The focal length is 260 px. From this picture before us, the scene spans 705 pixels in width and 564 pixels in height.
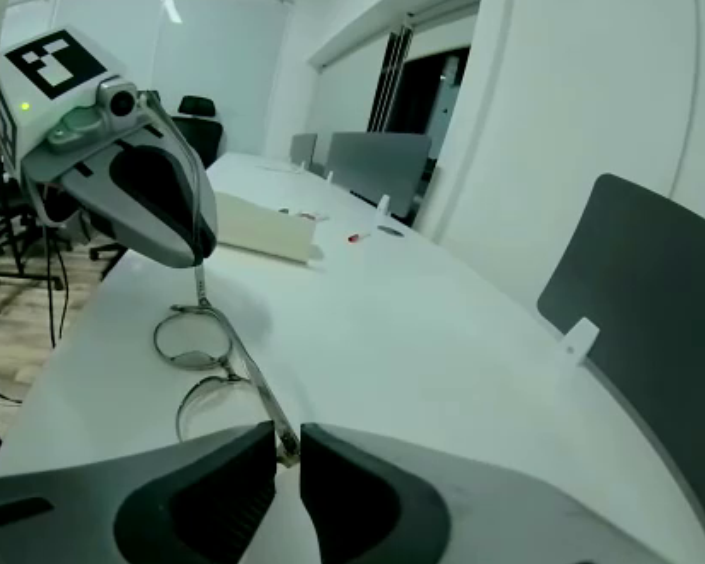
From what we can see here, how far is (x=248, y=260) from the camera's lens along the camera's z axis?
28.1cm

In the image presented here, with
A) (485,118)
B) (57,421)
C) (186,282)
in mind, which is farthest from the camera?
(485,118)

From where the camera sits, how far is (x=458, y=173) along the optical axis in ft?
2.274

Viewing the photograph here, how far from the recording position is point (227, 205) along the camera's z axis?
278 mm

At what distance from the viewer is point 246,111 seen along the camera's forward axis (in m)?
2.111

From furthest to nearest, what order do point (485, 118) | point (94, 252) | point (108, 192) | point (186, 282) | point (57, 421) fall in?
point (94, 252)
point (485, 118)
point (186, 282)
point (108, 192)
point (57, 421)

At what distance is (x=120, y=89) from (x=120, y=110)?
1.4cm

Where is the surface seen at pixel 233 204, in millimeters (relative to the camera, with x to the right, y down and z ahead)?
(-138, -95, 278)

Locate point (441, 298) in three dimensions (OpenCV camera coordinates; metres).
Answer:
(0.123, 0.022, 0.364)

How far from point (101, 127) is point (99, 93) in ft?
0.077

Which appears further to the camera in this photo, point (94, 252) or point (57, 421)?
point (94, 252)

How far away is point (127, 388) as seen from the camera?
101mm

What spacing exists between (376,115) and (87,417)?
5.623 feet

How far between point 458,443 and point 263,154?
277.7 centimetres

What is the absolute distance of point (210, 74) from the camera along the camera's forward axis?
1.800 meters

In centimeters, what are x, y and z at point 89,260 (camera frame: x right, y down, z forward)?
(-176.0, -17.5, 118.6)

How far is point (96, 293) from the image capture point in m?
0.147

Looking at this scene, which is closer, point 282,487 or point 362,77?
point 282,487

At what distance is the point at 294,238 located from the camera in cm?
29.9

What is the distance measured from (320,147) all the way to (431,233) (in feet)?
5.373

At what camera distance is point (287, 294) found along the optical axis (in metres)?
0.244

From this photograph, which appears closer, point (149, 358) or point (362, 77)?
point (149, 358)

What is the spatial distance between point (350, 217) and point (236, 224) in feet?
1.291
